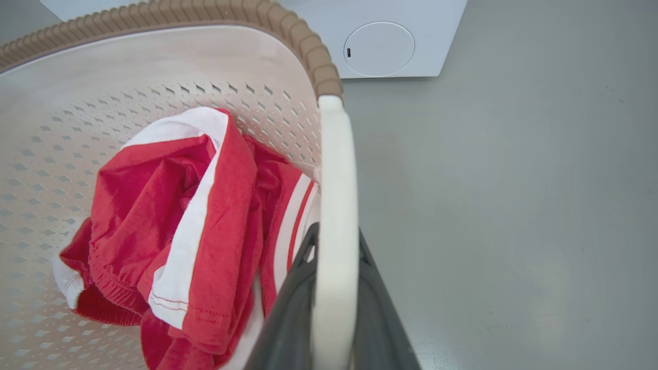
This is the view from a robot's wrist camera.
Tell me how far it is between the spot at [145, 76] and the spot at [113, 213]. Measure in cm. Around 9.7 centimetres.
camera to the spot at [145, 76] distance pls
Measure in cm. Its depth is about 16.5 centimetres.
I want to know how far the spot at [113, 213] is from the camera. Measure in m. 0.175 metres.
